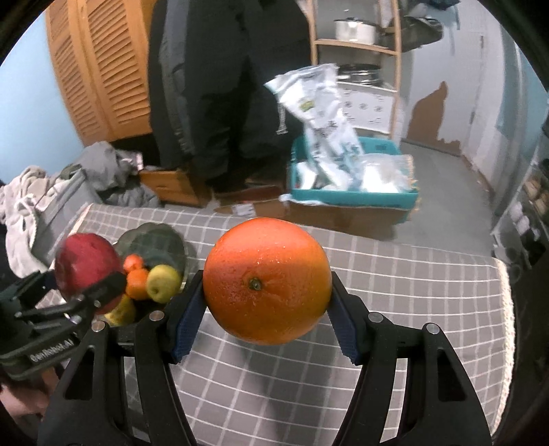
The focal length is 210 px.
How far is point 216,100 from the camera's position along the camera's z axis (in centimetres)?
46.7

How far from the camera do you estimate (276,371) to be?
242 millimetres

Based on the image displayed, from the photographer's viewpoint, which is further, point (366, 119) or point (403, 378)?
point (366, 119)

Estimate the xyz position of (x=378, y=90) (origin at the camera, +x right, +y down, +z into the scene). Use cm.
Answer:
(36.1, -42.4, 51.0)

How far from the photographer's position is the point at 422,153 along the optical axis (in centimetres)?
119.5

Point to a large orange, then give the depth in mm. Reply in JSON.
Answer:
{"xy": [267, 281], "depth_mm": 87}

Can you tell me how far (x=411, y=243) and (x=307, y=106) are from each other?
2.315 ft

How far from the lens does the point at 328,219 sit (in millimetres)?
558

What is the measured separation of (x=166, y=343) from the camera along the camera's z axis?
6.3 centimetres

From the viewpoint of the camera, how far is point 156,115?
0.563m

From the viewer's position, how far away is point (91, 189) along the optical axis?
0.547 metres

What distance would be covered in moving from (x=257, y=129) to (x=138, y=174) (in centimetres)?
70.0

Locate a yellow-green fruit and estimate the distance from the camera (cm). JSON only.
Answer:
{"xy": [162, 283], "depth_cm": 28.8}

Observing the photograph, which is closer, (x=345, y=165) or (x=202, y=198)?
(x=345, y=165)

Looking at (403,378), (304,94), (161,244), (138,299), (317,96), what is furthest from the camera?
(317,96)

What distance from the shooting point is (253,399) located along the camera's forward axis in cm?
21.2

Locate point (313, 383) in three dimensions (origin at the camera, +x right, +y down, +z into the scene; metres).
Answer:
(0.066, 0.224, 0.226)

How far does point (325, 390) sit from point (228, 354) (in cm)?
14.8

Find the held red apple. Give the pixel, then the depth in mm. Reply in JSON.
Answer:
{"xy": [87, 268], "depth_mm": 116}

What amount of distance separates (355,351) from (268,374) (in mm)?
242
